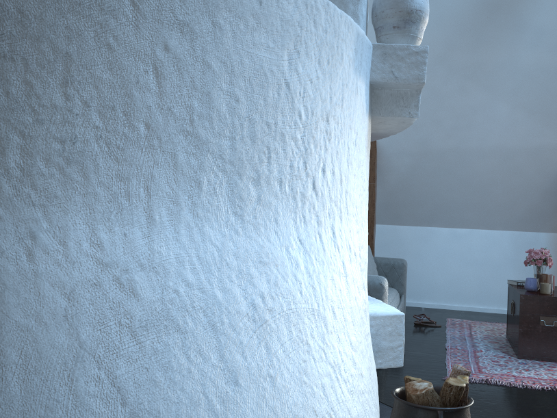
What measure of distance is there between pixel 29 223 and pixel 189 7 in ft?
1.81

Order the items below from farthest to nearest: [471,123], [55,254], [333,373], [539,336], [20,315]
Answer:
[471,123] → [539,336] → [333,373] → [55,254] → [20,315]

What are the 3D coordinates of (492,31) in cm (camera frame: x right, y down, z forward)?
(196, -163, 549)

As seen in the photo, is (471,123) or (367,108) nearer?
(367,108)

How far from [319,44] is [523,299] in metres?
3.63

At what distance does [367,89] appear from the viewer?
1993mm

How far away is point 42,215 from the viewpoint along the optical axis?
43.8 inches

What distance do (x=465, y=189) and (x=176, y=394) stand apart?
6068mm

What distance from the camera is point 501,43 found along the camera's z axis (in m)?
5.54

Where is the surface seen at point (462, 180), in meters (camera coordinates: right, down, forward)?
(2.02, -0.31, 6.61)

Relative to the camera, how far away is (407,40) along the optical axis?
2067 millimetres

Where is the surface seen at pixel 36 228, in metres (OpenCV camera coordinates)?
(-0.43, 0.04, 1.10)

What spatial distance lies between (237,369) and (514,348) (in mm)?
4194

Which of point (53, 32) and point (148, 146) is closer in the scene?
point (53, 32)

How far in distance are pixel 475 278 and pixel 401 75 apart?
545 centimetres

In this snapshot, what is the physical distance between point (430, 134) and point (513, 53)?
3.85ft

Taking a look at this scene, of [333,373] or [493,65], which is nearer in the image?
[333,373]

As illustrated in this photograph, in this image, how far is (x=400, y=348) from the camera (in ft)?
7.47

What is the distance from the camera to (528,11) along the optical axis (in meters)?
5.30

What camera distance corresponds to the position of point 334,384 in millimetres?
1398

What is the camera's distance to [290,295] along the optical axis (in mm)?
1388

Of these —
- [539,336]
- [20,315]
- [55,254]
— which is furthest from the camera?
[539,336]

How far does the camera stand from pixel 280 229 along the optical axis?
145 centimetres
